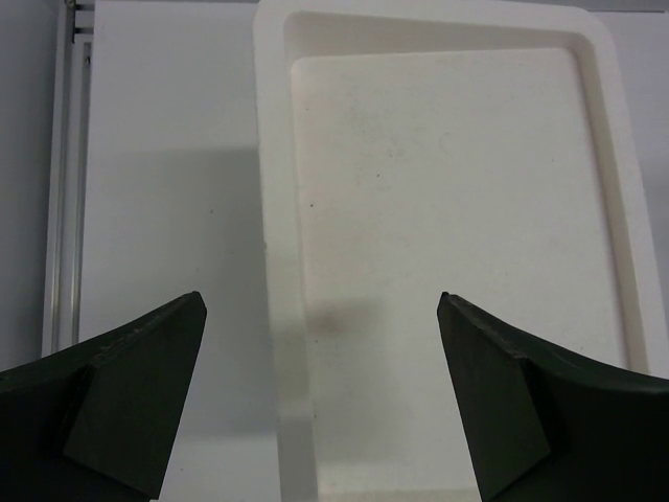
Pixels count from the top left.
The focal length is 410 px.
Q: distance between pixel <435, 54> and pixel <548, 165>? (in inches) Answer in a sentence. The direct distance between pixel <435, 54> and pixel <548, 165> works out to 3.4 in.
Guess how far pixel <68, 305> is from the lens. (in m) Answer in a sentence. From the viewpoint of this photo, pixel <68, 305> is 0.449 m away.
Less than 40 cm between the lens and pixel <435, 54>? Yes
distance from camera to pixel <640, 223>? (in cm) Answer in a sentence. Seen from the camera, pixel <640, 223> lies at a depth of 21.4 cm.
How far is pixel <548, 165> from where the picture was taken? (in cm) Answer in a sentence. Pixel <548, 165> has a depth from the camera of 22.1 cm.
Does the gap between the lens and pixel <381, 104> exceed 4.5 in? Yes
